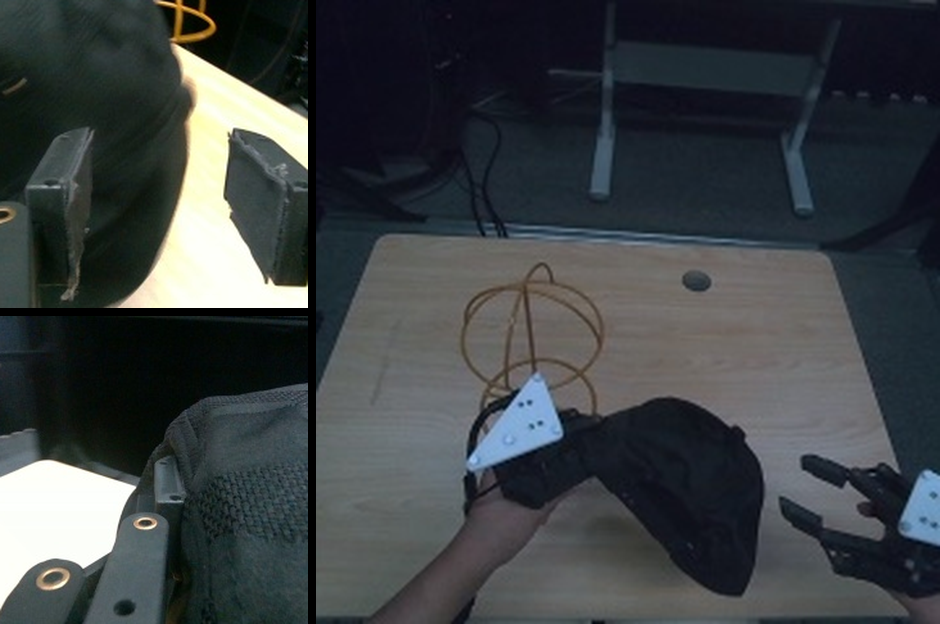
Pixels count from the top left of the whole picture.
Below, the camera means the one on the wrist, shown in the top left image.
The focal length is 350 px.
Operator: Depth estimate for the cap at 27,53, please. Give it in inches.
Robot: 5.1 in
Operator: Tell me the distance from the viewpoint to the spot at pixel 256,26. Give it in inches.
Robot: 64.5 in
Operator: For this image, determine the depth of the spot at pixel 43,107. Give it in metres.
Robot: 0.136 m
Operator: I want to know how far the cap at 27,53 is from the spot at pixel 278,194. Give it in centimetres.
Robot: 10.3 cm
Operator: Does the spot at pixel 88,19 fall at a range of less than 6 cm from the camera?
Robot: No
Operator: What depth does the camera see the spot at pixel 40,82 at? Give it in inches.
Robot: 5.2 in
